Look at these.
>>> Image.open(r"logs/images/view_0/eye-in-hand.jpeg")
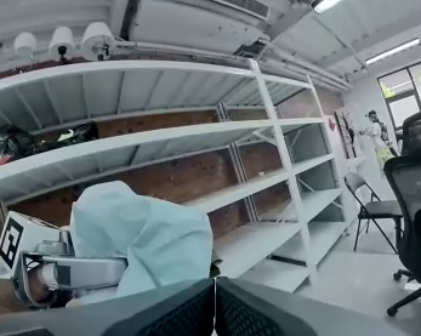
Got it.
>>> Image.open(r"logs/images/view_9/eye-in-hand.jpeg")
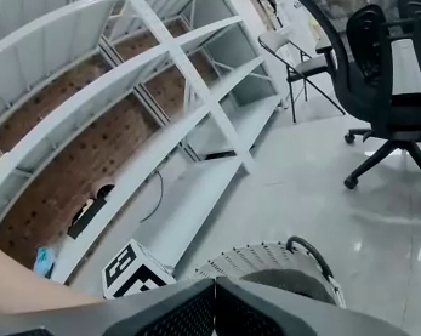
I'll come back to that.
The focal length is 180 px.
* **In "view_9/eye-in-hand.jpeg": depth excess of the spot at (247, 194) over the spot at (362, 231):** 1.9 feet
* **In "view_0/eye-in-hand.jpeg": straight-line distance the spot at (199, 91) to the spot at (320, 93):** 11.7 feet
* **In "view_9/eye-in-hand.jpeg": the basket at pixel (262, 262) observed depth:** 1.4 feet
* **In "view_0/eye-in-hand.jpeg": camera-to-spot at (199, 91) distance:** 4.7 feet
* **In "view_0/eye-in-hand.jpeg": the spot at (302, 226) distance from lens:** 4.3 feet
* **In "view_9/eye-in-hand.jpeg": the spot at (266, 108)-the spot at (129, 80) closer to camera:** the spot at (129, 80)
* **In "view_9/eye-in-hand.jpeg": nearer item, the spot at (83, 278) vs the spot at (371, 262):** the spot at (371, 262)
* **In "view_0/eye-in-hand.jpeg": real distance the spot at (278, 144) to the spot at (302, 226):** 2.2 feet
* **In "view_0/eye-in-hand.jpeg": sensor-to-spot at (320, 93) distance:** 12.0 feet
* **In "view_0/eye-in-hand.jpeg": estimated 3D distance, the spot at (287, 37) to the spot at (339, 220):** 8.8 feet
